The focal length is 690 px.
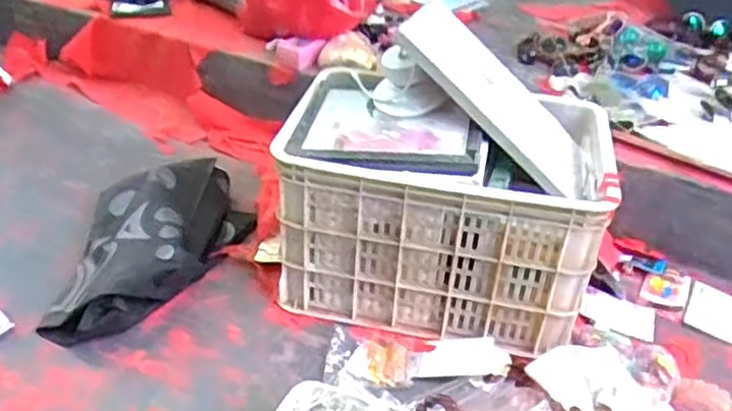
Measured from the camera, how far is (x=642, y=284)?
127.6 cm

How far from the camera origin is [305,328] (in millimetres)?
1148

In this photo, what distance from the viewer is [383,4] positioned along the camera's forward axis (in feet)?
6.52

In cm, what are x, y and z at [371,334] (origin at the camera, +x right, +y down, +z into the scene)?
(0.9, 21.0, 112.5)

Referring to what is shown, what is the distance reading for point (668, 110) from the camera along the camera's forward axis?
4.853ft

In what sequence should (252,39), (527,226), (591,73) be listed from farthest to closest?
(252,39)
(591,73)
(527,226)

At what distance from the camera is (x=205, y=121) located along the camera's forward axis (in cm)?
174.9

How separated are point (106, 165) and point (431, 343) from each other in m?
0.90

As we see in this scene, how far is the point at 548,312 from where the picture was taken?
1059mm

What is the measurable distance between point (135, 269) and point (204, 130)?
2.276 ft

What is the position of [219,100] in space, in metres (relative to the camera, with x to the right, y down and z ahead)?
(-0.381, -0.273, 1.785)

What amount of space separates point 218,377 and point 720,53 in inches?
56.23

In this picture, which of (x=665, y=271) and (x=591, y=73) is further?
(x=591, y=73)

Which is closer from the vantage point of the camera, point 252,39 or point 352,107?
point 352,107

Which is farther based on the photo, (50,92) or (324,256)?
(50,92)

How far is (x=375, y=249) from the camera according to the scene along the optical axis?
106.7 centimetres

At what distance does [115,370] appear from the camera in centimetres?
105.1

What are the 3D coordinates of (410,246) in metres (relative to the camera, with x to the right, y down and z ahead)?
(0.067, 0.063, 1.049)

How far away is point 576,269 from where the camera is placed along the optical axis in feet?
3.28

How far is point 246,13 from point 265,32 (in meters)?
0.11

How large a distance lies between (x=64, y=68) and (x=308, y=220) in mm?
1228

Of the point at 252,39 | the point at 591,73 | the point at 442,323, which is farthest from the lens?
the point at 252,39

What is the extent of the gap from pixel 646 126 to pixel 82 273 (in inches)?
43.62
